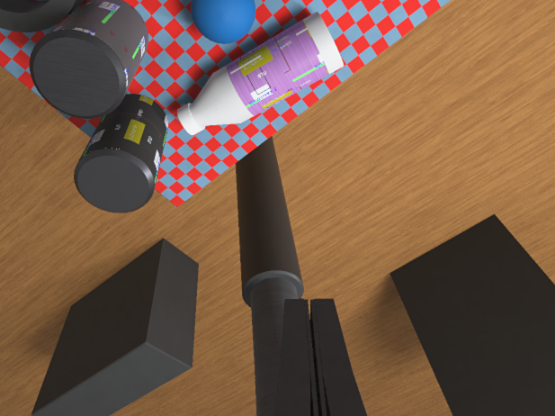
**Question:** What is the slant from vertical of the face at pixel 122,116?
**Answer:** Around 0 deg.

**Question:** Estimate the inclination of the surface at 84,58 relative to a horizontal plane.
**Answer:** Around 0 deg.

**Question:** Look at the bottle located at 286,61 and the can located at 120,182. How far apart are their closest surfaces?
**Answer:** Around 2.0 cm.

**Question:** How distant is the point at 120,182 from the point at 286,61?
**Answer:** Around 17.9 cm.

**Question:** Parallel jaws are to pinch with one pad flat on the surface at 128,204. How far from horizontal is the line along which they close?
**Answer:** Around 89 deg.

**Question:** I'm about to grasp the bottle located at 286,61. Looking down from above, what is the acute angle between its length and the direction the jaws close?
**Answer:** Around 27 deg.

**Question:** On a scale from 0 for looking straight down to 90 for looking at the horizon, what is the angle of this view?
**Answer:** Around 38 deg.

